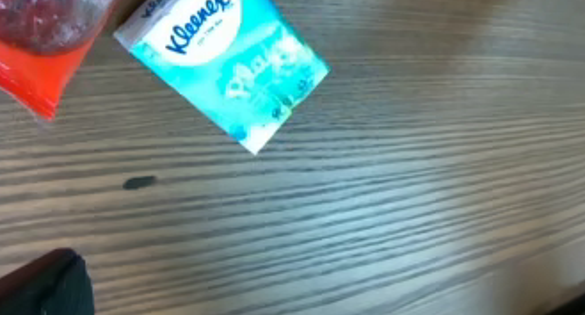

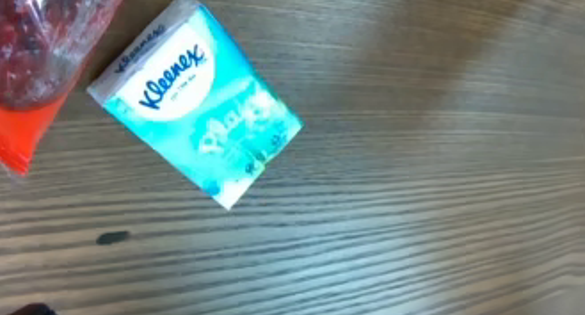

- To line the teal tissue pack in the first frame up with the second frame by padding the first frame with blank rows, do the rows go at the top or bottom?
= top
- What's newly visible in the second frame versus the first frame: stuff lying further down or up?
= up
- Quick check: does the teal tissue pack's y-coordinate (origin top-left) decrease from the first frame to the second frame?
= no
